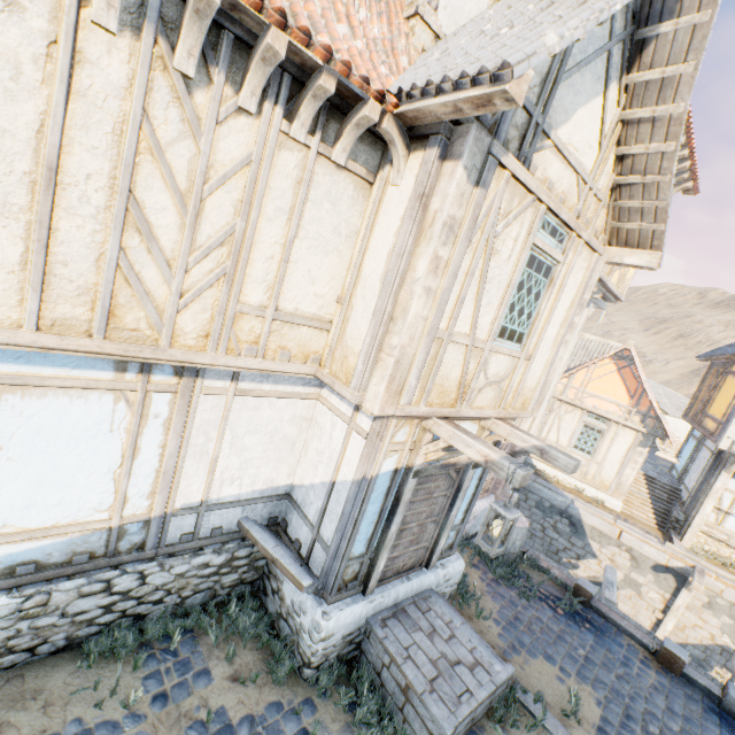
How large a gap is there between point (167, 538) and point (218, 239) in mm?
4089

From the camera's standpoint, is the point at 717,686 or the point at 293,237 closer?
the point at 293,237

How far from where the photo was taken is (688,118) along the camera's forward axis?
6.67 meters

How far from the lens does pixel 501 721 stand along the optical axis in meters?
5.25

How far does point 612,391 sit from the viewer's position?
14.7 m

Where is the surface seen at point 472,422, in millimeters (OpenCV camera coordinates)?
(1653, 858, 5781)

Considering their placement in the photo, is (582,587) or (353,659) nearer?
(353,659)

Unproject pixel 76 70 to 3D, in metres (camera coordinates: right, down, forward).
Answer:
(-2.06, -2.10, 2.60)

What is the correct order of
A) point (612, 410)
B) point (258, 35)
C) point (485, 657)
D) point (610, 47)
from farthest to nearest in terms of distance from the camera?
point (612, 410) > point (485, 657) > point (610, 47) > point (258, 35)

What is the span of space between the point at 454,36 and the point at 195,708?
360 inches

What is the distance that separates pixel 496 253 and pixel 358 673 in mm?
6002

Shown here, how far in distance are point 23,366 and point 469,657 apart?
6.58 m

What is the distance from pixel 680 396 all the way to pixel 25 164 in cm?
4511

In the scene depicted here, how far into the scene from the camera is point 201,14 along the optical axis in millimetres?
2666

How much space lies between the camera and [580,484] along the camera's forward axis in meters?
15.3

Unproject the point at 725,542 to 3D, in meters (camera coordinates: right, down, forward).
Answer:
(12.73, 6.23, 13.08)

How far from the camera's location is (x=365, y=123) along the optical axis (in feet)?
11.9

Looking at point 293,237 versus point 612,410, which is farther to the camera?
point 612,410

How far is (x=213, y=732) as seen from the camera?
4.21m

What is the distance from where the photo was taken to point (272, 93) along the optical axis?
3.34 meters

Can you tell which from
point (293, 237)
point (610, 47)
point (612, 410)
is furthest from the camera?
point (612, 410)

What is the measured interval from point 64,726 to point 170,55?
6501 millimetres

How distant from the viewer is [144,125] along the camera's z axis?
9.50 feet
